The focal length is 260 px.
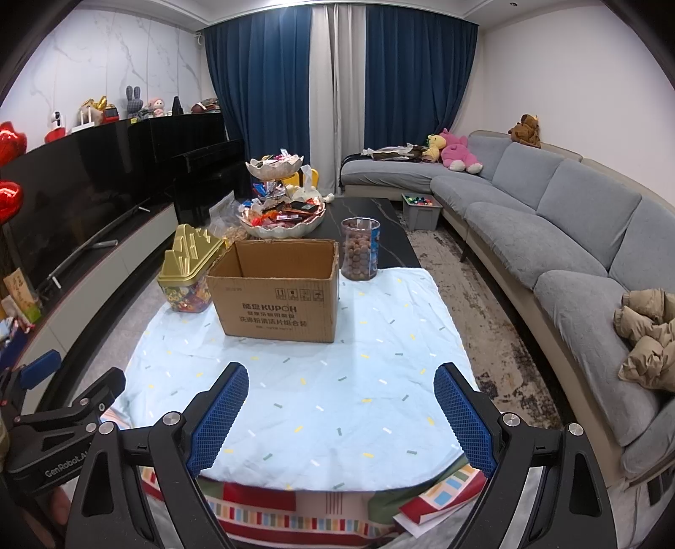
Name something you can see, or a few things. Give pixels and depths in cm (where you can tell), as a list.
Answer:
- gold lid (190, 270): 53.0 cm
- light blue cloth (312, 380): 43.2 cm
- dark coffee table (371, 216)
- grey sofa (570, 237)
- open cardboard box (279, 292): 42.9 cm

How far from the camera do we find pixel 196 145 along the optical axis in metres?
1.973

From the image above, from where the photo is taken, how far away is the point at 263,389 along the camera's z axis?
1.359ft

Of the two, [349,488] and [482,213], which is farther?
[482,213]

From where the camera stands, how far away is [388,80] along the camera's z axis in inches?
81.33

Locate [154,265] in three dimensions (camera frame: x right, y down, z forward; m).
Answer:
(-1.324, -0.181, 1.495)

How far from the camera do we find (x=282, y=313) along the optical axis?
0.458 metres

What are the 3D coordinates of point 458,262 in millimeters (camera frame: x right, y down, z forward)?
(748, -178, 1536)

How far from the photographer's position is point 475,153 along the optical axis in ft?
6.805

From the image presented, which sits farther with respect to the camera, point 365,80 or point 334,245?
point 365,80

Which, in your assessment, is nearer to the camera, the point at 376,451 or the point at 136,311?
the point at 376,451

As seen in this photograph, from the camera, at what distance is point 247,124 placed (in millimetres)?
2296

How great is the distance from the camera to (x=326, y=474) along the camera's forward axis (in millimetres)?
295

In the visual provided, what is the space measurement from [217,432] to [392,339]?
45.3cm

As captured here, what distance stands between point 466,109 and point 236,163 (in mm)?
2648

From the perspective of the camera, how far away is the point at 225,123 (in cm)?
232.7

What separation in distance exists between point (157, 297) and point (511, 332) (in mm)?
1960

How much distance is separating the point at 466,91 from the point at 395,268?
114.18 inches
